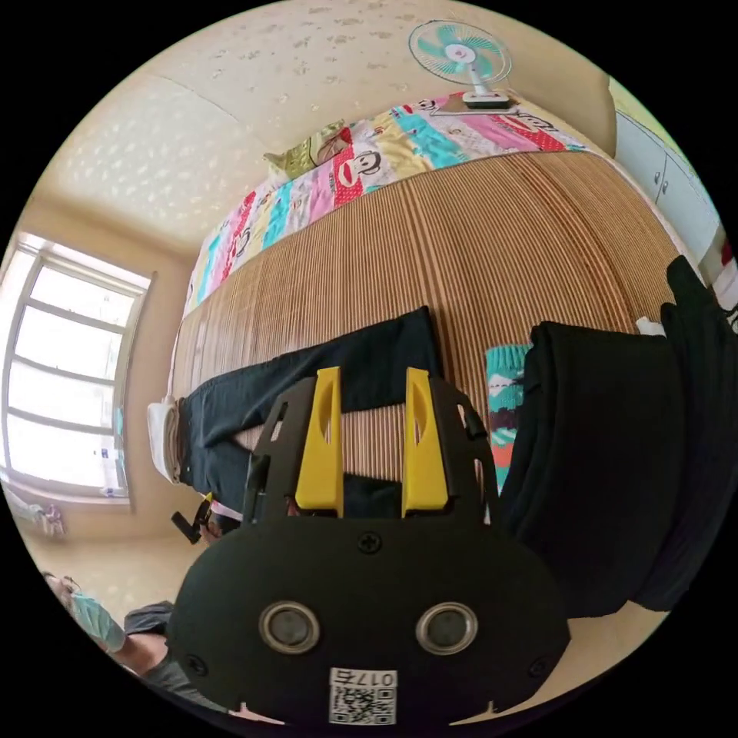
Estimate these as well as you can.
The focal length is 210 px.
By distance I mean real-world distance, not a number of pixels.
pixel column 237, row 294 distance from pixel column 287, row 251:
9.7 in
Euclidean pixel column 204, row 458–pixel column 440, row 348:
29.0 in
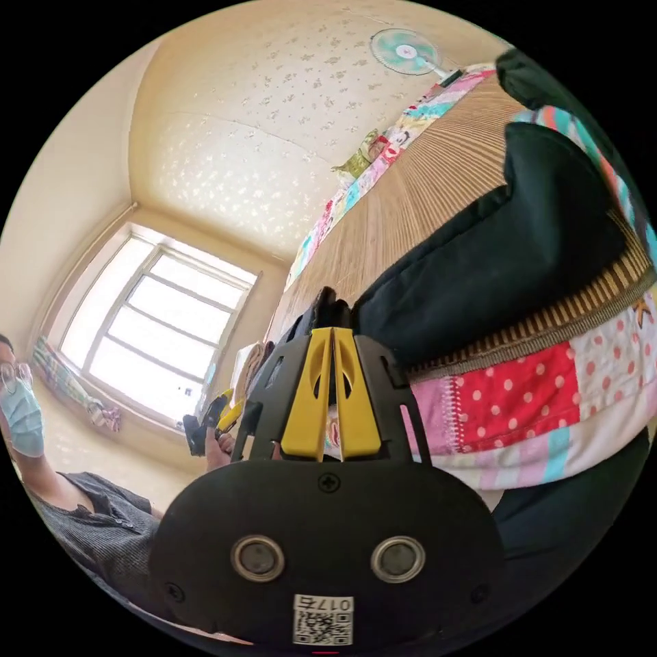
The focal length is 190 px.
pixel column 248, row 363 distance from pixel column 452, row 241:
34.6 in
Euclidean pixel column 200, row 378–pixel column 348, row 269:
64.3 in
